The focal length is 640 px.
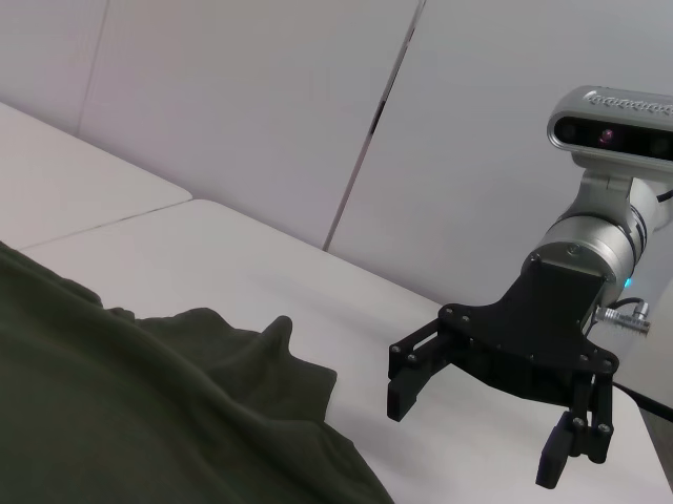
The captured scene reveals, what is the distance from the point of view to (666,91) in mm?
697

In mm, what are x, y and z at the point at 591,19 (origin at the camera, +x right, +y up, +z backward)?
(281, 255, -695)

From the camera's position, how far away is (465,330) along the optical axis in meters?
0.377

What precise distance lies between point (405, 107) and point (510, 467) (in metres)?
0.438

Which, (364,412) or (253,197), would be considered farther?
(253,197)

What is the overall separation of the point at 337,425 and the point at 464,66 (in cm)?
46.4

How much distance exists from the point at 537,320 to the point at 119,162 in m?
0.625

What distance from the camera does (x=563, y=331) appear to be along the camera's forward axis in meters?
0.369

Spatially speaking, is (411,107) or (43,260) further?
(411,107)

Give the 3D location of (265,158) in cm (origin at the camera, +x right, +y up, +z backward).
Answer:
(-8.2, 12.6, -81.7)

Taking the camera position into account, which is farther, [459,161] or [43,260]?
[459,161]

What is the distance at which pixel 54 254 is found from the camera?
540mm

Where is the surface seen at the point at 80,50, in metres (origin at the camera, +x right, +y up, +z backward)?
(-0.324, 0.268, -0.841)

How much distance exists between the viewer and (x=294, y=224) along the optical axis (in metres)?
0.823

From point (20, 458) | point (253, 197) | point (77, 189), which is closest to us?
point (20, 458)

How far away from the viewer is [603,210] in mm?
453

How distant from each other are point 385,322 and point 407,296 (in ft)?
0.355

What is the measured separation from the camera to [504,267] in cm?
77.5

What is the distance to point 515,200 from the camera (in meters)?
0.755

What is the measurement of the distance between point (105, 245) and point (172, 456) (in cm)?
28.7

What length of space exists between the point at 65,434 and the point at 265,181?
512 mm

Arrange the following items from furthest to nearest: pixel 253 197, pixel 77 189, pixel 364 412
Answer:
pixel 253 197, pixel 77 189, pixel 364 412

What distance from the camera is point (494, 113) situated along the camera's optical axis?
741 mm
